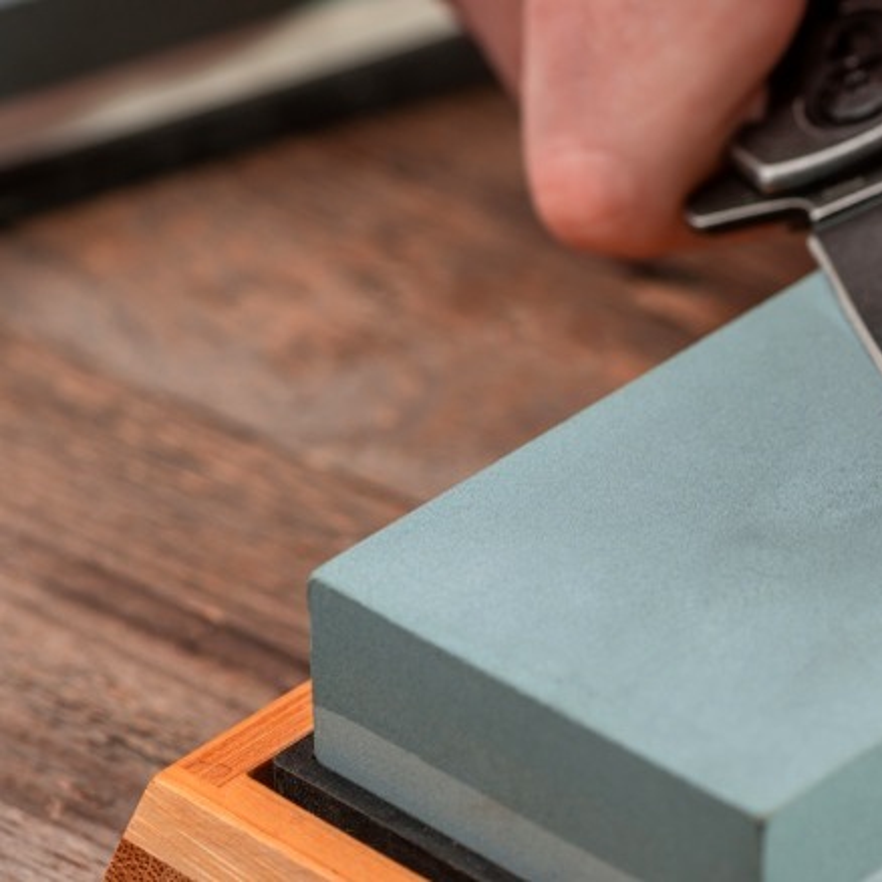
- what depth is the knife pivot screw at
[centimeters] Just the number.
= 43.2
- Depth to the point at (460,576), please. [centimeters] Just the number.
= 35.3
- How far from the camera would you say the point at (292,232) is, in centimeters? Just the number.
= 53.8
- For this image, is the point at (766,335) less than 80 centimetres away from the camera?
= yep
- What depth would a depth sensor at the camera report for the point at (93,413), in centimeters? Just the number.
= 48.8
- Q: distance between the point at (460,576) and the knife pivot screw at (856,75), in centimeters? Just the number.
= 10.6
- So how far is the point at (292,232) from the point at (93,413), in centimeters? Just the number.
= 6.1
